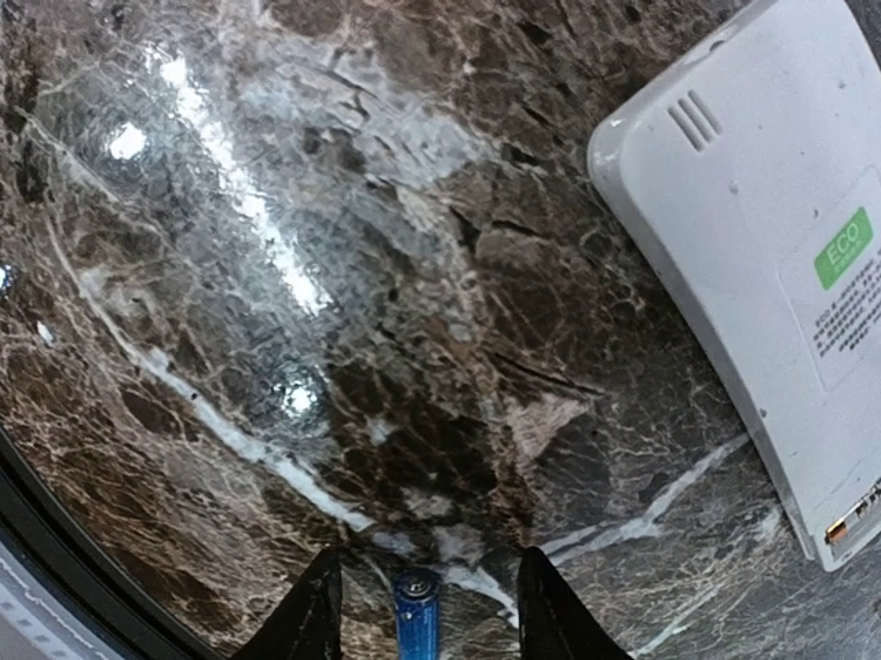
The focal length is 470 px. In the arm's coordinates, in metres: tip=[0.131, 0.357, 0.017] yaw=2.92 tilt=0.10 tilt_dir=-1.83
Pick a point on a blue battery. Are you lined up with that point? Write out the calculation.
Blue battery: at (417, 587)
Going straight down, the gripper lands at: (429, 555)
Gap right in the image ~ -0.003 m
Gap up in the image ~ -0.010 m
Image right, in the arm's axes = (cos(yaw), sin(yaw)) = (cos(2.92), sin(2.92)) = (-0.976, 0.220)
Image up, in the arm's axes = (-sin(yaw), cos(yaw)) = (-0.220, -0.976)
Move = gap right * image right + gap up * image up = -0.003 * (-0.976, 0.220) + (-0.010) * (-0.220, -0.976) = (0.005, 0.009) m
Goal = tip + move = (0.131, 0.357) + (0.005, 0.009) = (0.136, 0.366) m
Distance to move = sqrt(0.005**2 + 0.009**2) = 0.010 m
Lined up (within 0.02 m)? 0.010 < 0.02, so yes
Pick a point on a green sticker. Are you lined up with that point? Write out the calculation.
Green sticker: at (830, 264)
Going straight down, the gripper lands at: (429, 555)
Gap right in the image ~ 0.063 m
Gap up in the image ~ 0.072 m
Image right, in the arm's axes = (cos(yaw), sin(yaw)) = (cos(2.92), sin(2.92)) = (-0.976, 0.220)
Image up, in the arm's axes = (-sin(yaw), cos(yaw)) = (-0.220, -0.976)
Move = gap right * image right + gap up * image up = 0.063 * (-0.976, 0.220) + 0.072 * (-0.220, -0.976) = (-0.077, -0.056) m
Goal = tip + move = (0.131, 0.357) + (-0.077, -0.056) = (0.054, 0.301) m
Distance to move = sqrt((-0.077)**2 + (-0.056)**2) = 0.095 m
Lined up (within 0.02 m)? 0.095 >= 0.02, so no
